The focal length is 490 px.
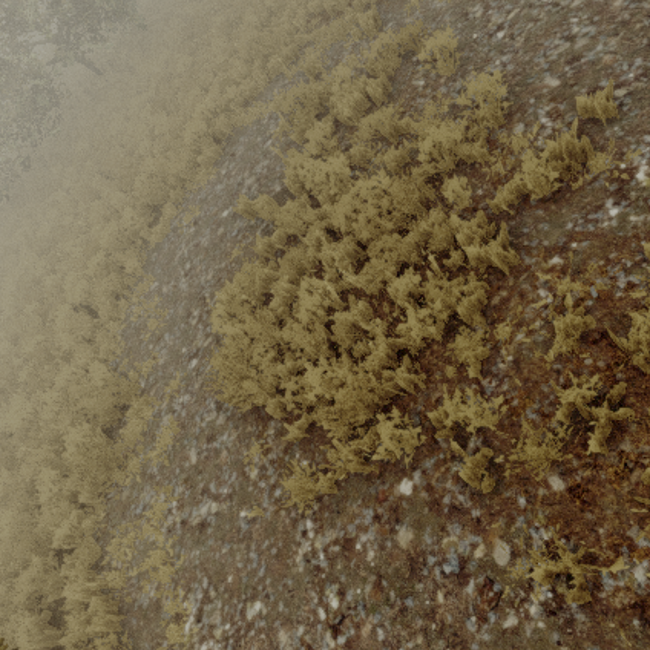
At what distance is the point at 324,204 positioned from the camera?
759 centimetres

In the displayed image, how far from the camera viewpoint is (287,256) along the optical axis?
23.8 feet

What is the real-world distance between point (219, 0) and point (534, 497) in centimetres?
1739

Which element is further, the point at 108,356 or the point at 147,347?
the point at 108,356

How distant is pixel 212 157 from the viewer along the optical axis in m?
11.5

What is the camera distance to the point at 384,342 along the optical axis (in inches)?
216

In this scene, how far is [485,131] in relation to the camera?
632cm

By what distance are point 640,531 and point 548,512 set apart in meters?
0.68

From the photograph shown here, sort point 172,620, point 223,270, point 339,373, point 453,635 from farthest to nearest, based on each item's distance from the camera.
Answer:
point 223,270, point 172,620, point 339,373, point 453,635

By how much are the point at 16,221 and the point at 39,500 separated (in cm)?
1451

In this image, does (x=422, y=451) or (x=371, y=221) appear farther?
(x=371, y=221)

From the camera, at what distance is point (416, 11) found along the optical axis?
904cm

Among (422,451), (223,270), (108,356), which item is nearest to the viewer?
(422,451)

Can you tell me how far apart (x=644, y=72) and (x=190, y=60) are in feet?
44.3

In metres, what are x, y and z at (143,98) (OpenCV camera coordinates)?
(-6.11, -7.72, 17.06)

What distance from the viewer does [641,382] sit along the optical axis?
3961 millimetres

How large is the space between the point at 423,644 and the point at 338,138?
7.60 m

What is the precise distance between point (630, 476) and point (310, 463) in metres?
3.36

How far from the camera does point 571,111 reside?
5.69 m

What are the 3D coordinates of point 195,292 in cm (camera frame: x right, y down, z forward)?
(-239, -63, 942)

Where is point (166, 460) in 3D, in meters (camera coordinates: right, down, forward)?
(-2.33, 2.01, 7.57)

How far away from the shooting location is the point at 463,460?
4.25 m

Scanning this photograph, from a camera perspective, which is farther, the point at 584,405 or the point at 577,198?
the point at 577,198
